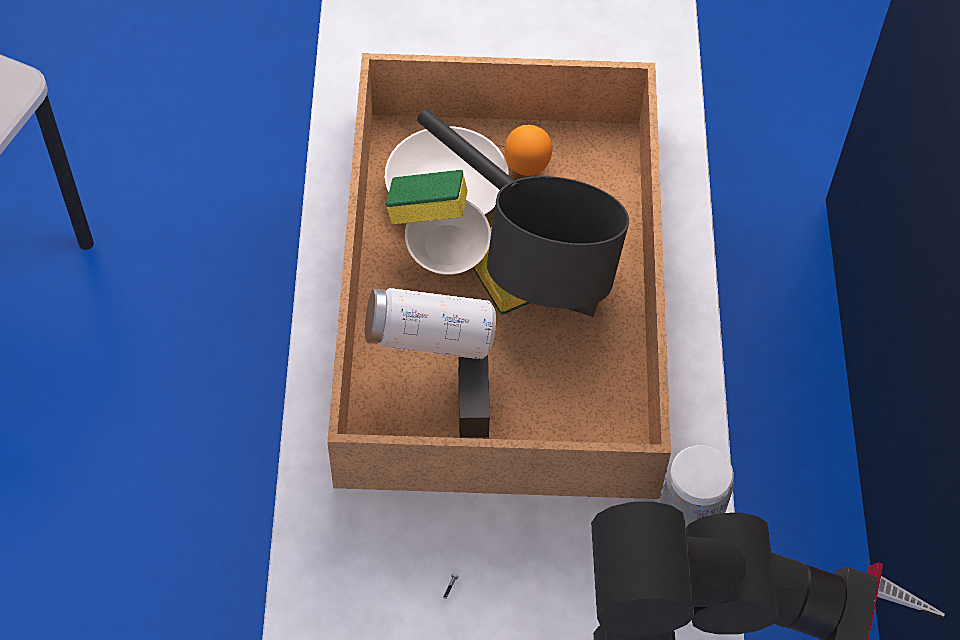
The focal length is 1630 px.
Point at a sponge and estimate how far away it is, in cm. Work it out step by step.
Position in the image: (427, 197)
Opposite edges: (386, 201), (466, 192)
Apparent span = sqrt((466 - 386)^2 + (201 - 192)^2) = 81 px
Actual span: about 10.4 cm
Depth = focal length * actual span / apparent span = 1630 * 10.4 / 81 = 209.3 cm
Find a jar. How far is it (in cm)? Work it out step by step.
Position in the image: (430, 323)
Opposite edges: (366, 315), (494, 331)
Apparent span = sqrt((494 - 366)^2 + (331 - 315)^2) = 129 px
Actual span: about 15.7 cm
Depth = focal length * actual span / apparent span = 1630 * 15.7 / 129 = 198.4 cm
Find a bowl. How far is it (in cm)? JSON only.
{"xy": [450, 241], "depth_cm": 214.8}
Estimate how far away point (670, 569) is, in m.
1.463
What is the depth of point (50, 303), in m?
2.986
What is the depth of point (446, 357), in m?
2.091
